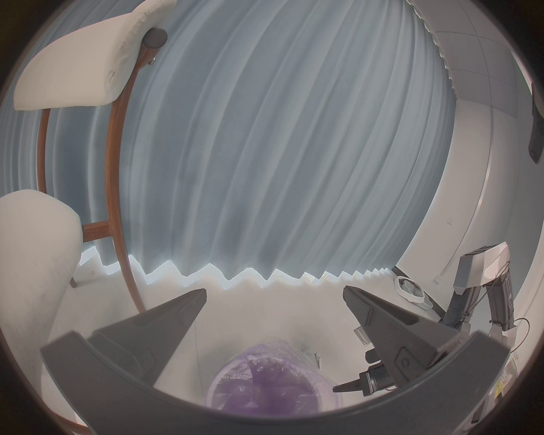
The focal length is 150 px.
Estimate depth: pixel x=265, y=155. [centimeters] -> 48
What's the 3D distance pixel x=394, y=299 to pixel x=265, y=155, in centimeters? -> 162
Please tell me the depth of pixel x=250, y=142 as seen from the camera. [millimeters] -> 505
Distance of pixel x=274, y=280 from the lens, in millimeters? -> 829
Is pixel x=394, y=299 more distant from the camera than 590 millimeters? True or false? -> True
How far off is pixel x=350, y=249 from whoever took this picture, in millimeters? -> 964
